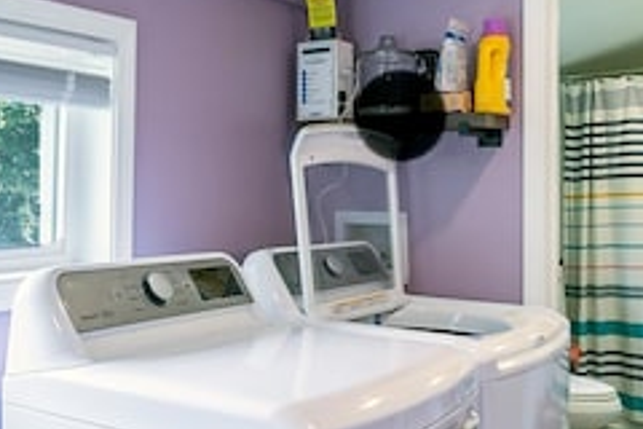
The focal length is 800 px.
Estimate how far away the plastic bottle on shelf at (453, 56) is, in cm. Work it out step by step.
Endpoints: (454, 18), (451, 94)
True size: about 20.8 cm
Apparent size = sqrt((454 - 451)^2 + (94 - 18)^2) = 76 px
Distance from the camera = focal length * true size / apparent size = 800 * 20.8 / 76 = 218.9 cm
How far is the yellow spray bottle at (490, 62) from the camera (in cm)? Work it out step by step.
Endpoints: (494, 19), (491, 115)
True size: about 26.0 cm
Apparent size = sqrt((494 - 491)^2 + (115 - 19)^2) = 96 px
Distance from the camera = focal length * true size / apparent size = 800 * 26.0 / 96 = 216.7 cm
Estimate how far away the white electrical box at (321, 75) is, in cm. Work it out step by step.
Endpoints: (324, 38), (324, 121)
True size: about 24.8 cm
Apparent size = 121 - 38 = 83 px
Distance from the camera = focal length * true size / apparent size = 800 * 24.8 / 83 = 239.0 cm
